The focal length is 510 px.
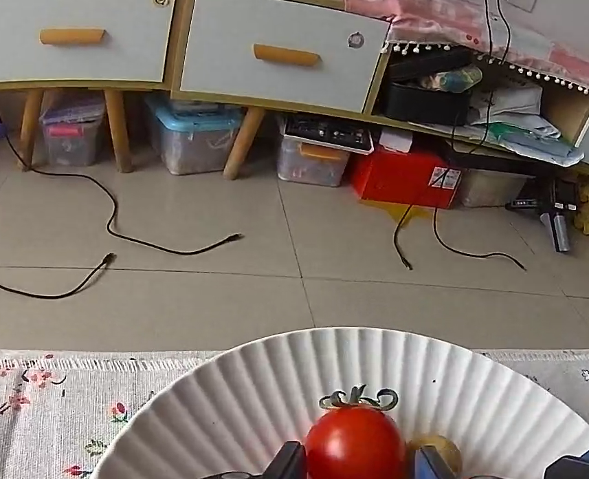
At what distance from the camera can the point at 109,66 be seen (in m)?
0.856

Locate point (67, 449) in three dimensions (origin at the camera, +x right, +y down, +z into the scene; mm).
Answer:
(-93, 78, 177)

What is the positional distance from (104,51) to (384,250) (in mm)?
644

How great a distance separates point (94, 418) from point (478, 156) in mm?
1067

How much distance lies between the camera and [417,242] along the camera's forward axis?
101.7 cm

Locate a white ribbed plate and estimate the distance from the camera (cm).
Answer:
[443,376], 19.5 cm

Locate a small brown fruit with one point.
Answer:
[439, 449]

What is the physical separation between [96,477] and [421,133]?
41.59 inches

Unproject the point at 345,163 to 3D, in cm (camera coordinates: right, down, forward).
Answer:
(10.6, -16.5, 109.9)

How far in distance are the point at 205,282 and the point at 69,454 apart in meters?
0.617

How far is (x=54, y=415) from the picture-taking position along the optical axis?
188 millimetres

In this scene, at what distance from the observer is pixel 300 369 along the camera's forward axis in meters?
0.186

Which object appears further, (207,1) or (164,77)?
(164,77)

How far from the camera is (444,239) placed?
104.5 centimetres

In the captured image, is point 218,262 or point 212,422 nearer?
point 212,422

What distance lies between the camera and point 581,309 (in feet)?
3.164

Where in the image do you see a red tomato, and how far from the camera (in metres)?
[352,462], 0.133 metres

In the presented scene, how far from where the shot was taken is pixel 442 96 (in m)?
0.979

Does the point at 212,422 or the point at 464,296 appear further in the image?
the point at 464,296

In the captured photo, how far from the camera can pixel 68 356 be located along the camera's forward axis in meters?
0.214
